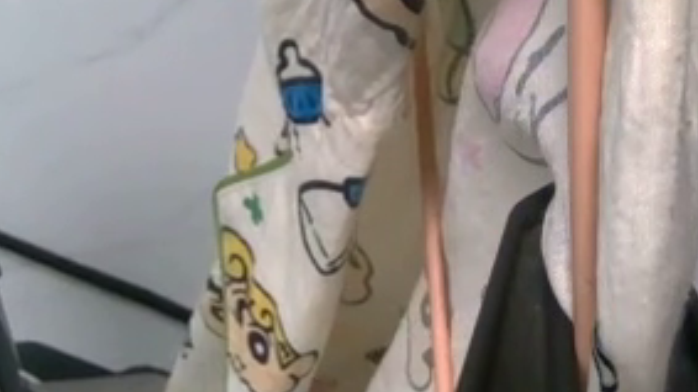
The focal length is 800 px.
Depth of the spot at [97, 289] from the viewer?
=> In this image, the depth of the spot at [97, 289] is roughly 47.6 in.
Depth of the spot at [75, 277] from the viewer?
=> In this image, the depth of the spot at [75, 277] is roughly 47.8 in.
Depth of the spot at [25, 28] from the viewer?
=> In this image, the depth of the spot at [25, 28] is roughly 55.9 in.
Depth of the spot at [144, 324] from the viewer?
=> In this image, the depth of the spot at [144, 324] is roughly 46.9 in.
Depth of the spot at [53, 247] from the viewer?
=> In this image, the depth of the spot at [53, 247] is roughly 48.4 in.
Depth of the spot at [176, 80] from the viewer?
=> In this image, the depth of the spot at [176, 80] is roughly 55.7 in.
